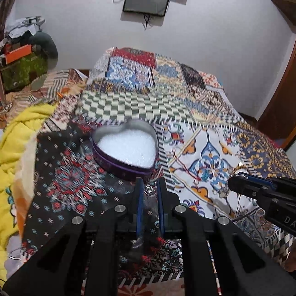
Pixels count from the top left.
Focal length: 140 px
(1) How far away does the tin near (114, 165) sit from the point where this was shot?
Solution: 6.8 inches.
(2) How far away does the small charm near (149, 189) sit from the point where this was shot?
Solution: 7.3 inches.
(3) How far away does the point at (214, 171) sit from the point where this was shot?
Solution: 9.4 inches.
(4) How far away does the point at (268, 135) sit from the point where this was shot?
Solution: 57.7 inches.
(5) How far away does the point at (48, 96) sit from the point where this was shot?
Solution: 25.1 inches.
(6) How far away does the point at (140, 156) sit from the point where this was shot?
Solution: 7.4 inches.
